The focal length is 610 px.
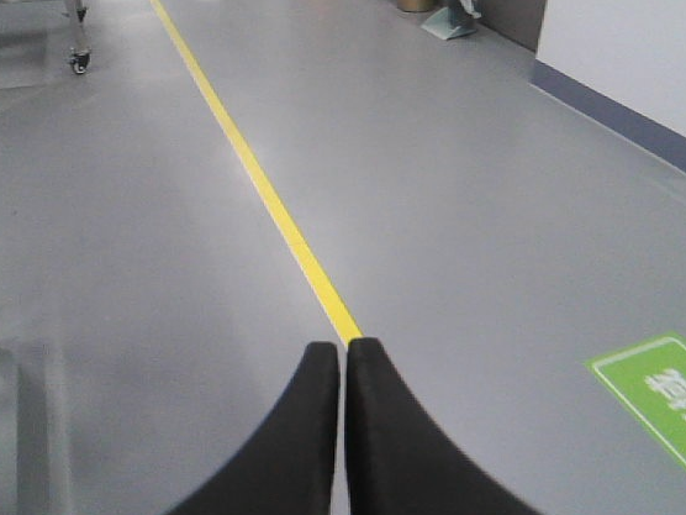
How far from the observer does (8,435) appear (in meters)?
1.244

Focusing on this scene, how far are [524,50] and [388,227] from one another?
1809 mm

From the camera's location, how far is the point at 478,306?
1.569 meters

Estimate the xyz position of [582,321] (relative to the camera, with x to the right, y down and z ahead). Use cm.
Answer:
(59.9, 16.0, 153.7)

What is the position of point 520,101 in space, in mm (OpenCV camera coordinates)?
(765, -673, 2611)

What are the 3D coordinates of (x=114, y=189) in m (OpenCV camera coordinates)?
(-0.742, -0.221, 1.972)

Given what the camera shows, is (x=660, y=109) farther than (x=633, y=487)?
Yes

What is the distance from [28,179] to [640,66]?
2.173 metres

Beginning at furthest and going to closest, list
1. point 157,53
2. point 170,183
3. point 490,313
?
point 157,53, point 170,183, point 490,313

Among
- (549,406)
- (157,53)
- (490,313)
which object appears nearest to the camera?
(549,406)

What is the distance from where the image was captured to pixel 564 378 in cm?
139.0

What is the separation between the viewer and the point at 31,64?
2.811 m

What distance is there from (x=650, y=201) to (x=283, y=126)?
1336 millimetres

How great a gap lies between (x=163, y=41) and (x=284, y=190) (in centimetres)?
159.5

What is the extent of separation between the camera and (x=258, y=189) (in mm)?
1990

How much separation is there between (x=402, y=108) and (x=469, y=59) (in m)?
0.704

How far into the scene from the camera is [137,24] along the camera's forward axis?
3.311 m

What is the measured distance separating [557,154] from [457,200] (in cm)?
52.7

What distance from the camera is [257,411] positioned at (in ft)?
4.257

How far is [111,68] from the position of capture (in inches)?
109.75

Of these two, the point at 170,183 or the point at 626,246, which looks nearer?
the point at 626,246

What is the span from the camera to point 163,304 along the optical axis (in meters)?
1.550

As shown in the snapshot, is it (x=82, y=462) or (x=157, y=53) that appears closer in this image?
(x=82, y=462)
